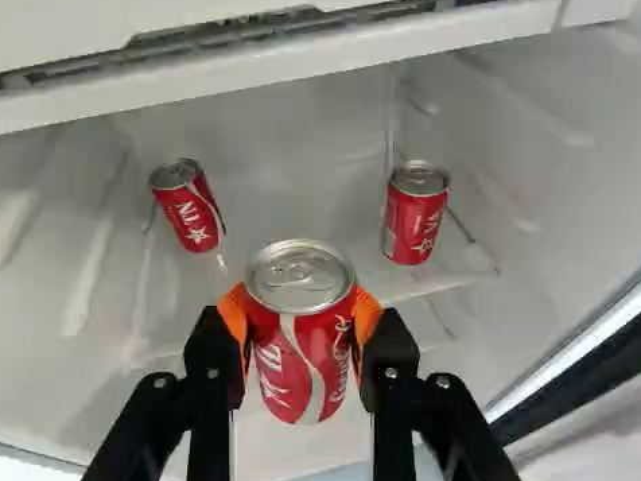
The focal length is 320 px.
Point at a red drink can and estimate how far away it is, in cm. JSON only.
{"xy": [299, 282], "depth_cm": 15.6}
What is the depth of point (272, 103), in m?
0.441
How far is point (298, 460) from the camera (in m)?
0.566
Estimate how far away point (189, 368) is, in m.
0.125
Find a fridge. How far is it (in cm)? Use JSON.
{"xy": [527, 49], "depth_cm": 24.0}
